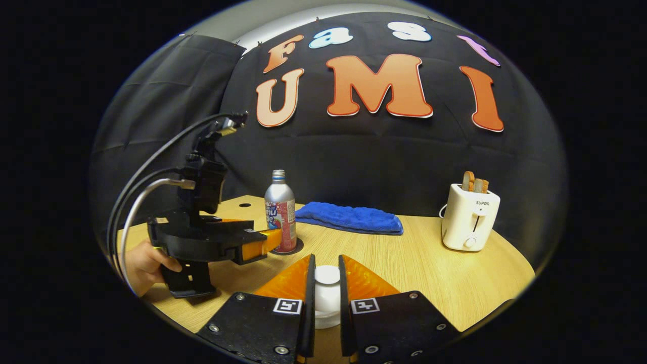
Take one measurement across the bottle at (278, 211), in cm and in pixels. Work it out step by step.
Real span ≈ 5.9 cm
Endpoints: (266, 214), (295, 209)
Apparent span = √((295 - 266)² + (214 - 209)²) = 29 px
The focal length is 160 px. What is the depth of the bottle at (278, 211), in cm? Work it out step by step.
Depth = focal length × real span / apparent span = 160 × 5.9 / 29 = 32.6 cm
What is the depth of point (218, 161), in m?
0.87
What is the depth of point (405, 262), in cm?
27.6
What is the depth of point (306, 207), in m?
0.58
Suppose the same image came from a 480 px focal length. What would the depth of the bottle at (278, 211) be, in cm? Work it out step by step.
Depth = focal length × real span / apparent span = 480 × 5.9 / 29 = 97.7 cm
